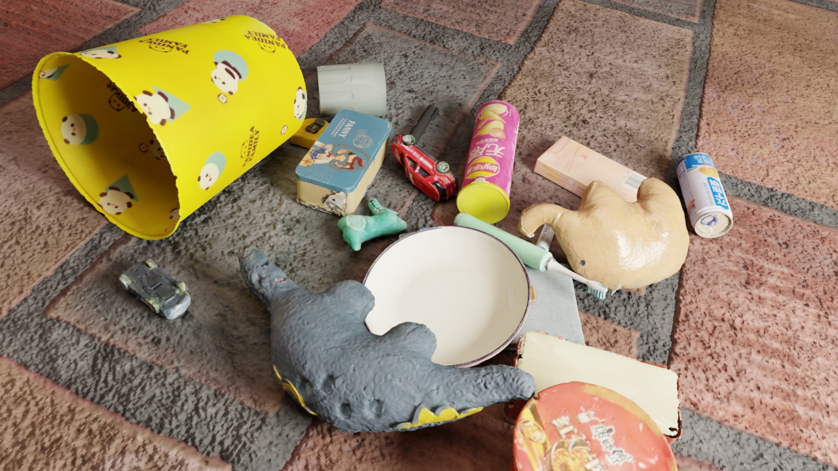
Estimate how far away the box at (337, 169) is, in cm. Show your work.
Edges: (369, 115), (314, 208)
Real size across the view ≈ 15.4 cm
Size in the image = √((369 - 314)² + (208 - 115)²) = 108 px
Focal length ≈ 600 px
Distance from the camera = focal length · real size / size in the image = 600 · 15.4 / 108 = 85.6 cm
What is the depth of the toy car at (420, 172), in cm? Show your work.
Edges: (391, 142), (453, 196)
Real size across the view ≈ 11.7 cm
Size in the image = √((453 - 391)² + (196 - 142)²) = 82 px
Distance from the camera = focal length · real size / size in the image = 600 · 11.7 / 82 = 85.6 cm
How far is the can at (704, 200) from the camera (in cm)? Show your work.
Edges: (690, 153), (717, 237)
Real size across the view ≈ 12.7 cm
Size in the image = √((717 - 690)² + (237 - 153)²) = 88 px
Distance from the camera = focal length · real size / size in the image = 600 · 12.7 / 88 = 86.6 cm
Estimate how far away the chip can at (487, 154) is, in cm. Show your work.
Edges: (505, 101), (478, 218)
Real size across the view ≈ 17.5 cm
Size in the image = √((505 - 478)² + (218 - 101)²) = 120 px
Distance from the camera = focal length · real size / size in the image = 600 · 17.5 / 120 = 87.5 cm
